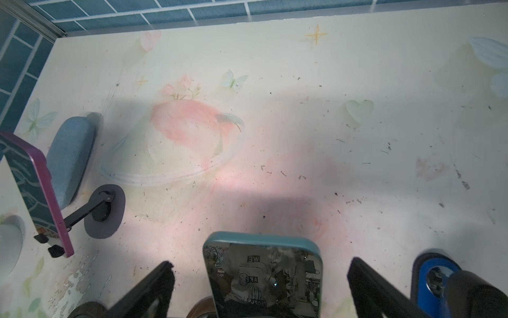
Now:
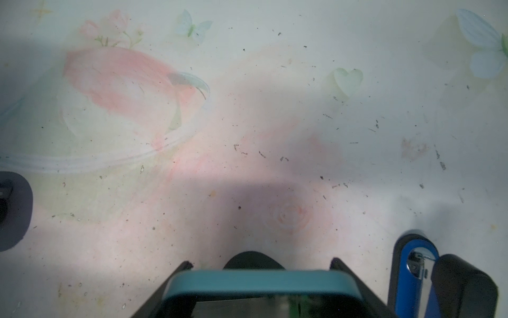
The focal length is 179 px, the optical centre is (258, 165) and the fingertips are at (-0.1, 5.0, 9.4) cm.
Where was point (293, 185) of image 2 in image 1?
[310, 200]
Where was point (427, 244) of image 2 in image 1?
[449, 264]
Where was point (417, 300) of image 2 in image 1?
out of view
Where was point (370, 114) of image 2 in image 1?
[381, 137]
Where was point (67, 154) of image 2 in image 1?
[147, 173]
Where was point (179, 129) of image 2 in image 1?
[221, 154]
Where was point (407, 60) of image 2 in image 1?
[418, 88]
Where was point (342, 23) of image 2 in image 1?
[353, 63]
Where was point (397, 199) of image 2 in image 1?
[414, 217]
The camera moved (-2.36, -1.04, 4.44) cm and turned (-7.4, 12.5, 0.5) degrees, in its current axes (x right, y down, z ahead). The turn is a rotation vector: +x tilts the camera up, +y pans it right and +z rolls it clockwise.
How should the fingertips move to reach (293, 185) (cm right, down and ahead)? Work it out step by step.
Same point in image 1: (310, 200)
Lens distortion: small
Corrected for the turn = (310, 200) rotated by (7.4, -12.5, -0.5) degrees = (269, 175)
Shift in x = 269 - 293 = -24 px
Pixels from centre = 269 - 258 = 11 px
Depth = (focal length * move right - pixels from centre * move ahead) / shift = (179 * (-2.36) - 11 * 4.44) / (-24) = (-422.44 - 48.84) / (-24) = -471.28 / (-24) = 19.6 cm
Right of the camera: about 3.8 cm
Down from the camera: about 2.0 cm
Offset = (right, down, depth) - fingertips = (3.8, 2.0, 19.6) - (-0.1, 5.0, 9.4) = (3.9, -3.0, 10.2) cm
Is that point where the fingertips would close? no
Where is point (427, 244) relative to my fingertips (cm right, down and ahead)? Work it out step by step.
Same point in image 1: (449, 264)
Lens distortion: small
Corrected for the turn = (449, 264) rotated by (7.4, -12.5, -0.5) degrees = (374, 221)
Shift in x = 374 - 427 = -53 px
Pixels from centre = 374 - 258 = 116 px
Depth = (focal length * move right - pixels from centre * move ahead) / shift = (179 * (-2.36) - 116 * 4.44) / (-53) = (-422.44 - 515.04) / (-53) = -937.48 / (-53) = 17.7 cm
Right of the camera: about 16.8 cm
Down from the camera: about 7.2 cm
Offset = (right, down, depth) - fingertips = (16.8, 7.2, 17.7) - (-0.1, 5.0, 9.4) = (16.9, 2.2, 8.3) cm
Is that point where the fingertips would close? no
